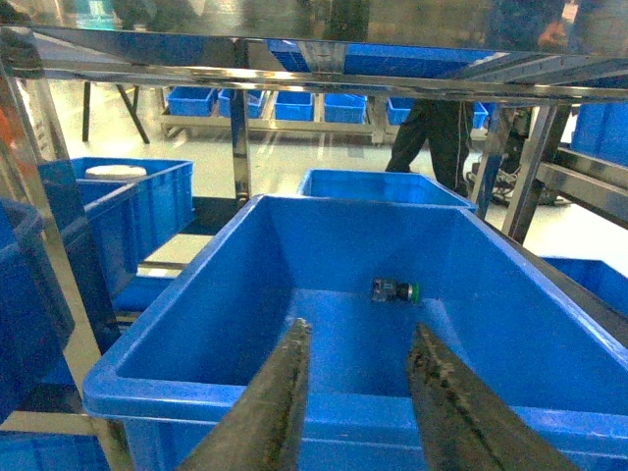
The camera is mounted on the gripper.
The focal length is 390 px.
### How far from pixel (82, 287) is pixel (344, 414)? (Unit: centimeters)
27.1 cm

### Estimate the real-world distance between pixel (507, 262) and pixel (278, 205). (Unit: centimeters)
36.9 cm

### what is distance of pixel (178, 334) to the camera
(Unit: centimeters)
32.0 cm

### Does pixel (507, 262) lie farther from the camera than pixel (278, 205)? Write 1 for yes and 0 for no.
0

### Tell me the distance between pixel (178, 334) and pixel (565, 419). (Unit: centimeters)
27.2 cm

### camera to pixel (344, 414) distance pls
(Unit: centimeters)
20.6 cm

